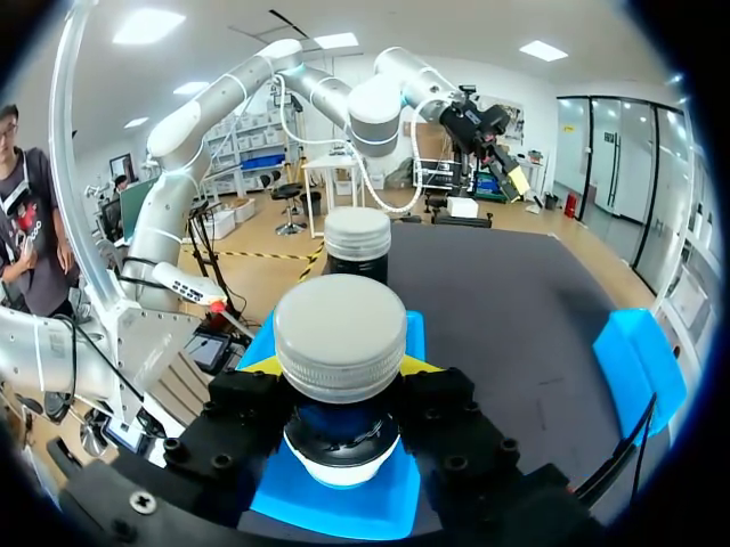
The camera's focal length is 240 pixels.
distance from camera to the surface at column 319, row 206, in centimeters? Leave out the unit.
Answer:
287.0
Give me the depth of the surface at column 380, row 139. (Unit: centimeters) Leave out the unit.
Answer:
42.7
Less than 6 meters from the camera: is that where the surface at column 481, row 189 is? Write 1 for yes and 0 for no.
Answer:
1
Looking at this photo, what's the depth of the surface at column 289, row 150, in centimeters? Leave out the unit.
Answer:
374.5
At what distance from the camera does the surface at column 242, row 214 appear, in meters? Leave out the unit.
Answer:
2.898
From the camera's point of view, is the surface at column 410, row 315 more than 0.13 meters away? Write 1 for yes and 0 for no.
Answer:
1
